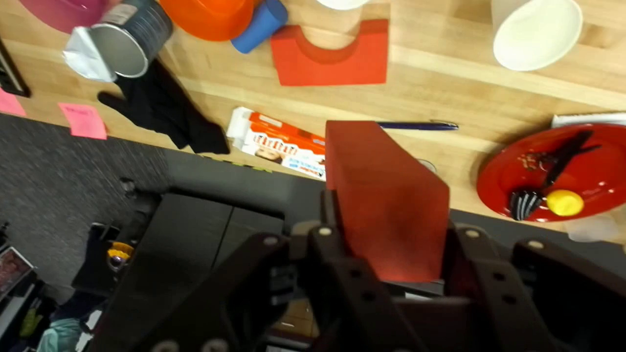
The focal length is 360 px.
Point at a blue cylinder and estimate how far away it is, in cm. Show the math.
Position in the image: (268, 21)
Opposite edges: (252, 18), (268, 37)
Span in pixels = √((268 − 252)² + (37 − 18)²) = 25 px
True span ≈ 3.0 cm
Depth = focal length × true span ÷ span in pixels = 360 × 3.0 ÷ 25 = 43.2 cm
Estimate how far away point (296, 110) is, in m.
0.600
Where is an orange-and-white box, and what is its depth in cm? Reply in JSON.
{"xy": [266, 137], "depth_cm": 62.3}
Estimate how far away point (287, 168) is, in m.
0.718
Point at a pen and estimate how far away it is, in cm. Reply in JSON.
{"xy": [424, 126], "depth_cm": 57.6}
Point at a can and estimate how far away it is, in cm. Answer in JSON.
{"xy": [131, 33], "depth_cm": 43.8}
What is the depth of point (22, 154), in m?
2.708
